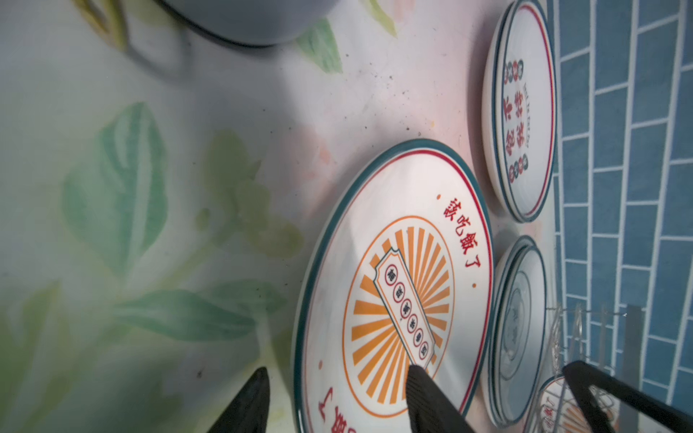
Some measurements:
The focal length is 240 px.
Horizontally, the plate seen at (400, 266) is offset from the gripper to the right.
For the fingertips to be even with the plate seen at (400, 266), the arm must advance 0.071 m.
